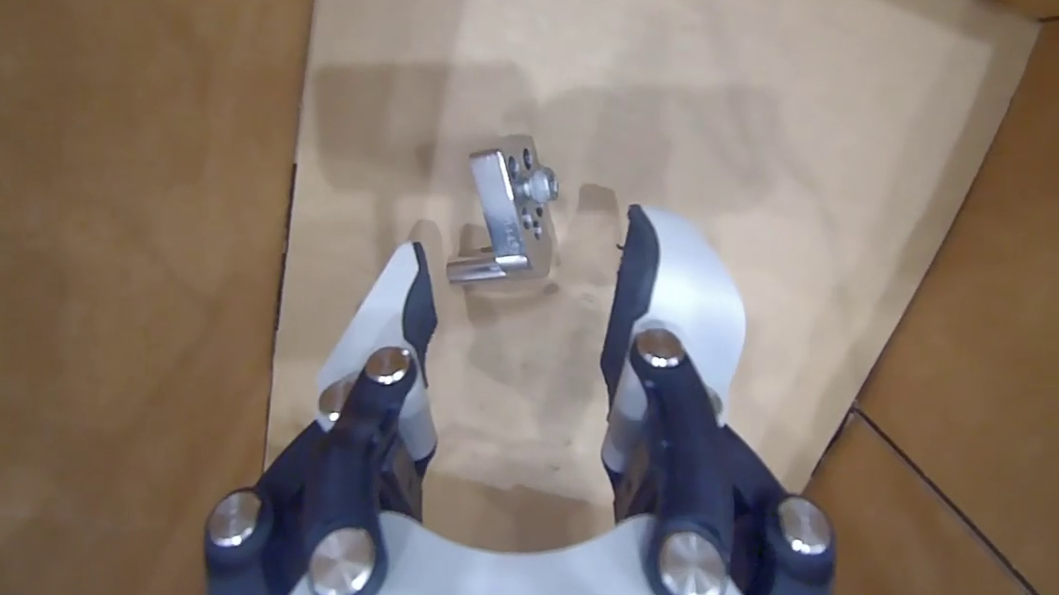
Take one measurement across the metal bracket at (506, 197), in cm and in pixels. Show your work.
Actual span ≈ 4.5 cm
Edges: (498, 284), (512, 137)
Apparent span = √((512 - 498)² + (284 - 137)²) = 148 px
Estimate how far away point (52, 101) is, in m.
0.068
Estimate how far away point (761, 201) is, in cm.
14.7
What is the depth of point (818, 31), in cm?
13.1
